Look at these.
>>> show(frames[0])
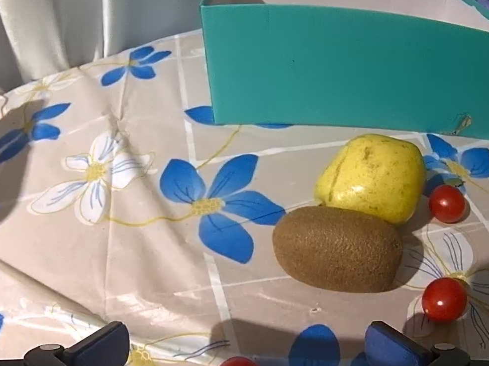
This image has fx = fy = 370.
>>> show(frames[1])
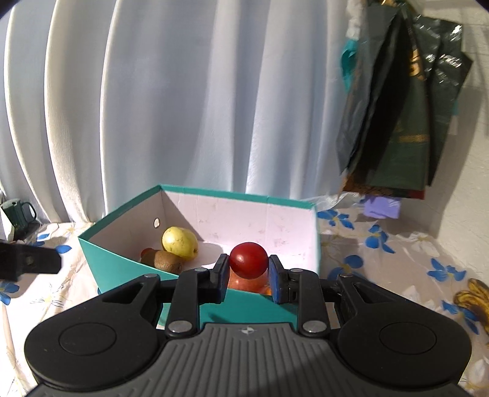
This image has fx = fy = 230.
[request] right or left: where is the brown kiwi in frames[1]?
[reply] Left
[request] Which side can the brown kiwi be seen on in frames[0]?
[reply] Right
